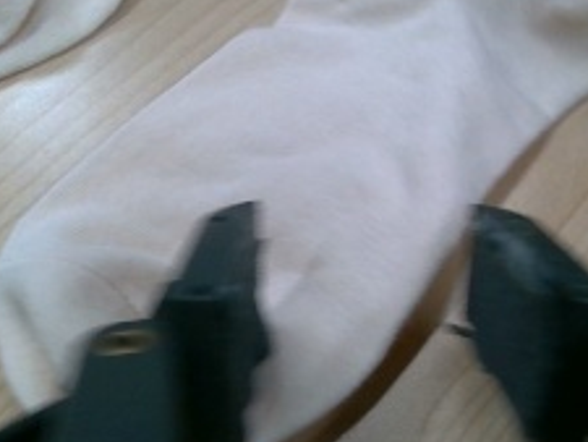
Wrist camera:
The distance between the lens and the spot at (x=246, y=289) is 0.084 m.
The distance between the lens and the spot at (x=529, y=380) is 0.076 m.
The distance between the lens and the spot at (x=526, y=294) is 0.076 m.
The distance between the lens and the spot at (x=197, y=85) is 0.150 m.
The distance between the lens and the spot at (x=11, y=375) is 0.106 m.
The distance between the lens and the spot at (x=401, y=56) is 0.144 m.
